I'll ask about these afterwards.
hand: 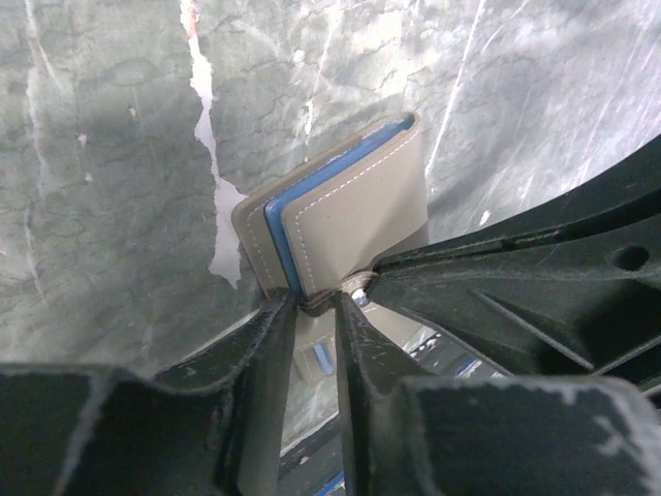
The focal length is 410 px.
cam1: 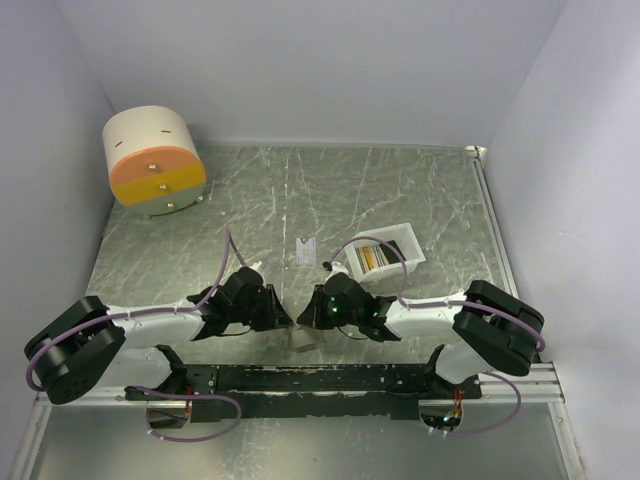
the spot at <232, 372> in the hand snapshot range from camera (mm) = 75
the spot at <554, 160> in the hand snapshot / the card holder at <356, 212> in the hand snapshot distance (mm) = 225
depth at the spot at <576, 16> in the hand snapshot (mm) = 232
